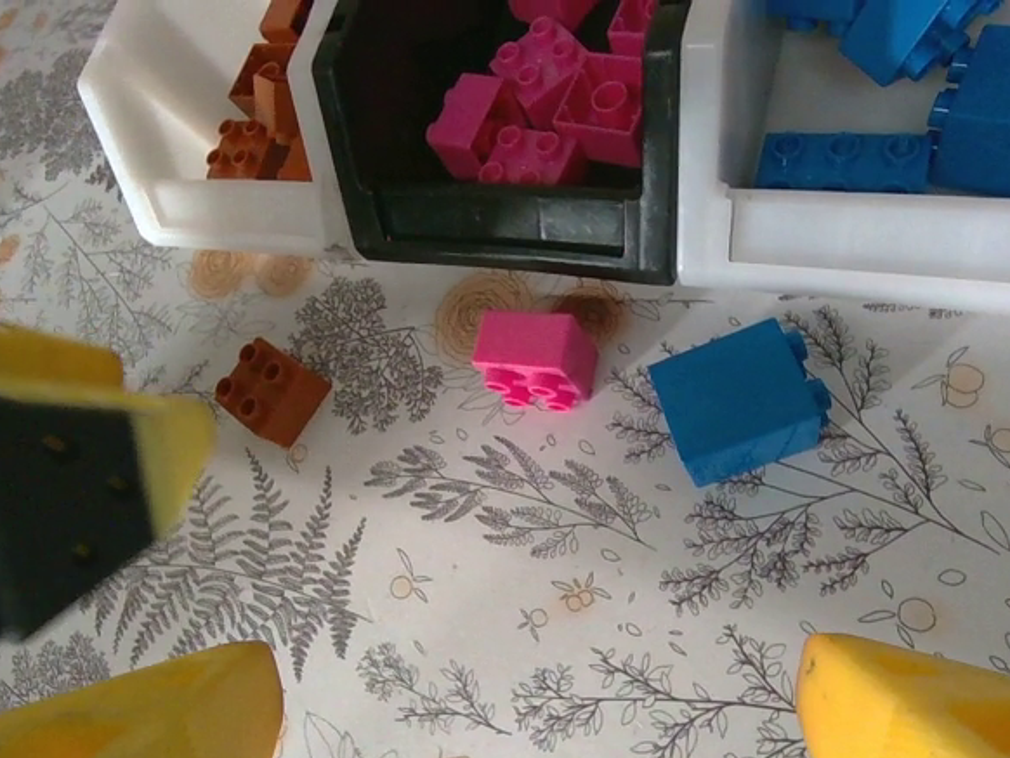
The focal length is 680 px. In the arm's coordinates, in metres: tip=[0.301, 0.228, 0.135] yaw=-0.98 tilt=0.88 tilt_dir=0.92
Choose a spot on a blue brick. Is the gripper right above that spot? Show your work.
Blue brick: pixel (1009, 122)
Where the gripper would land: (682, 676)
Offset right in the picture: about 0.107 m
Offset up in the picture: about 0.136 m
Picture right, in the arm's axes = (cos(yaw), sin(yaw)) = (cos(-0.98), sin(-0.98)) = (0.557, -0.830)
Picture up, in the arm's axes = (-sin(yaw), cos(yaw)) = (0.830, 0.557)
Move = offset right * picture right + offset up * picture up = 0.107 * (0.557, -0.830) + 0.136 * (0.830, 0.557) = (0.172, -0.013) m
Target = tip + move = (0.301, 0.228) + (0.172, -0.013) = (0.473, 0.215) m
Length of the move = sqrt(0.172^2 + (-0.013)^2) = 0.172 m
Lined up (within 0.02 m)? 0.172 >= 0.02, so no
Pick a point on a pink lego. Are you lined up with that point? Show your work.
Pink lego: pixel (531, 354)
Where the gripper would land: (682, 676)
Offset right in the picture: about -0.032 m
Offset up in the picture: about 0.094 m
Picture right, in the arm's axes = (cos(yaw), sin(yaw)) = (cos(-0.98), sin(-0.98)) = (0.557, -0.830)
Picture up, in the arm's axes = (-sin(yaw), cos(yaw)) = (0.830, 0.557)
Move = offset right * picture right + offset up * picture up = -0.032 * (0.557, -0.830) + 0.094 * (0.830, 0.557) = (0.060, 0.079) m
Target = tip + move = (0.301, 0.228) + (0.060, 0.079) = (0.361, 0.307) m
Length of the move = sqrt(0.060^2 + 0.079^2) = 0.099 m
Lined up (within 0.02 m)? 0.099 >= 0.02, so no
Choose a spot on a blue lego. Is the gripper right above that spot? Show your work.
Blue lego: pixel (743, 408)
Where the gripper would land: (682, 676)
Offset right in the picture: about 0.028 m
Offset up in the picture: about 0.068 m
Picture right, in the arm's axes = (cos(yaw), sin(yaw)) = (cos(-0.98), sin(-0.98)) = (0.557, -0.830)
Picture up, in the arm's axes = (-sin(yaw), cos(yaw)) = (0.830, 0.557)
Move = offset right * picture right + offset up * picture up = 0.028 * (0.557, -0.830) + 0.068 * (0.830, 0.557) = (0.072, 0.015) m
Target = tip + move = (0.301, 0.228) + (0.072, 0.015) = (0.373, 0.243) m
Length of the move = sqrt(0.072^2 + 0.015^2) = 0.074 m
Lined up (within 0.02 m)? 0.074 >= 0.02, so no
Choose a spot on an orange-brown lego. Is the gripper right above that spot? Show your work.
Orange-brown lego: pixel (269, 394)
Where the gripper would land: (682, 676)
Offset right in the picture: about -0.144 m
Offset up in the picture: about 0.104 m
Picture right, in the arm's axes = (cos(yaw), sin(yaw)) = (cos(-0.98), sin(-0.98)) = (0.557, -0.830)
Picture up, in the arm's axes = (-sin(yaw), cos(yaw)) = (0.830, 0.557)
Move = offset right * picture right + offset up * picture up = -0.144 * (0.557, -0.830) + 0.104 * (0.830, 0.557) = (0.006, 0.177) m
Target = tip + move = (0.301, 0.228) + (0.006, 0.177) = (0.307, 0.405) m
Length of the move = sqrt(0.006^2 + 0.177^2) = 0.177 m
Lined up (within 0.02 m)? 0.177 >= 0.02, so no
